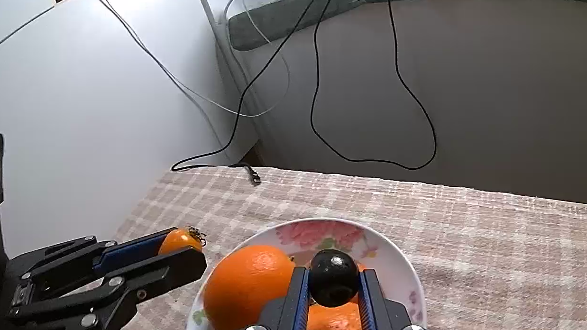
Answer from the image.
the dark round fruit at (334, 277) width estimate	0.02 metres.
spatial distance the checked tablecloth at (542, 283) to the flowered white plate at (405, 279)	0.12 metres.
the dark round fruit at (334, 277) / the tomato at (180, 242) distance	0.08 metres.
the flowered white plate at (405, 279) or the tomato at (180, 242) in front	The tomato.
